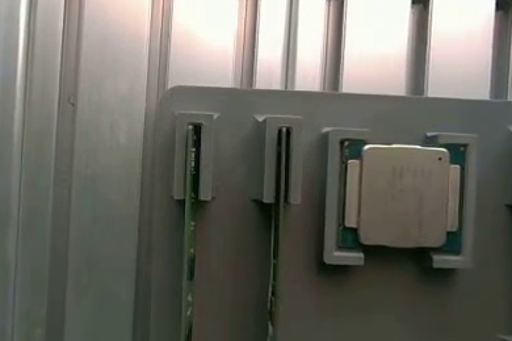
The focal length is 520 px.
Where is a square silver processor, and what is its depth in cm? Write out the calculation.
Location: (403, 214)
Edges: (401, 247), (407, 146)
Apparent span = √((407 − 401)² + (247 − 146)²) = 101 px
Actual span ≈ 4.3 cm
Distance from the camera = focal length × actual span ÷ apparent span = 520 × 4.3 ÷ 101 = 22.1 cm
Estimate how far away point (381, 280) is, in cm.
23.1
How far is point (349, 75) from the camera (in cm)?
23.8
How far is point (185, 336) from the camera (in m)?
0.211
